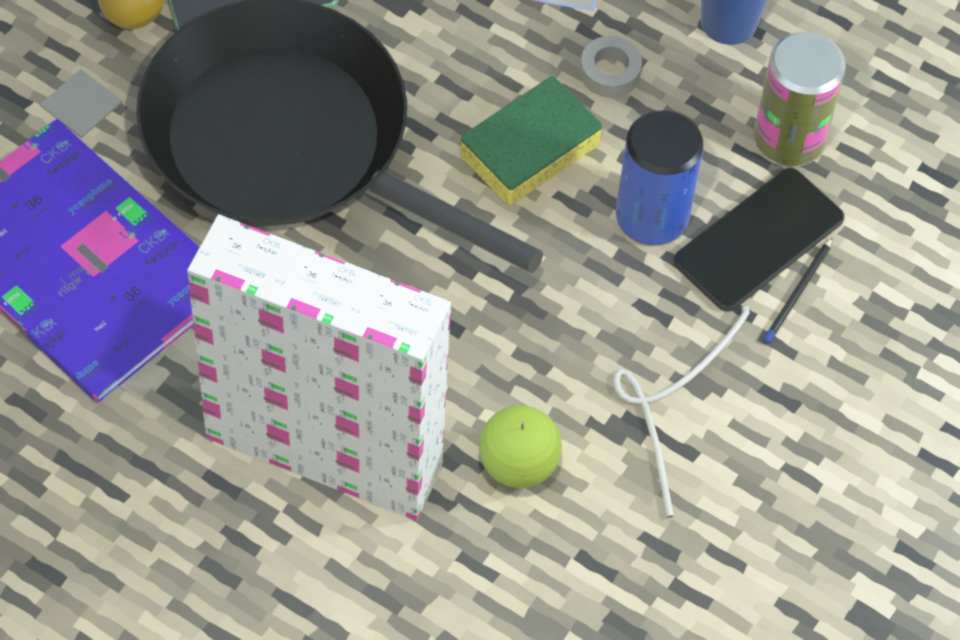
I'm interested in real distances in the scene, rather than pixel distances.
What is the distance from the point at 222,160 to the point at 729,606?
608 mm

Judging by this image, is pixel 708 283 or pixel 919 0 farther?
pixel 919 0

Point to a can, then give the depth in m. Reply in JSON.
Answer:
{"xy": [658, 177], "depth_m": 2.284}

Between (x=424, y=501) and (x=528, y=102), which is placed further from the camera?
(x=528, y=102)

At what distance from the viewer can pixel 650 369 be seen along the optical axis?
7.611ft

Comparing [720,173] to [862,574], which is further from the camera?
[720,173]

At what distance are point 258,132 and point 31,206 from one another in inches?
8.43

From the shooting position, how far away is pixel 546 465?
7.281 ft

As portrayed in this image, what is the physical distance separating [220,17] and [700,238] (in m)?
0.479

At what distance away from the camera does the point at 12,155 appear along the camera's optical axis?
2.392 m

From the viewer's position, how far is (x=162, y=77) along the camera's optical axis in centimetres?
241.7

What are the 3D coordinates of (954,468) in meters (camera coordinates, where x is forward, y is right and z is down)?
(2.282, 0.402, 0.126)

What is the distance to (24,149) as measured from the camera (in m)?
2.396

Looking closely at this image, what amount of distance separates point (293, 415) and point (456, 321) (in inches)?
8.93

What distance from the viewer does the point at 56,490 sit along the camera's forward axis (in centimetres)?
224.2

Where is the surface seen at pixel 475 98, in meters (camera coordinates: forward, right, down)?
(2.454, -0.004, -0.202)

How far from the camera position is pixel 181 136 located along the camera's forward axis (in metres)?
2.417

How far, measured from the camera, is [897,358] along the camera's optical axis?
7.658 ft
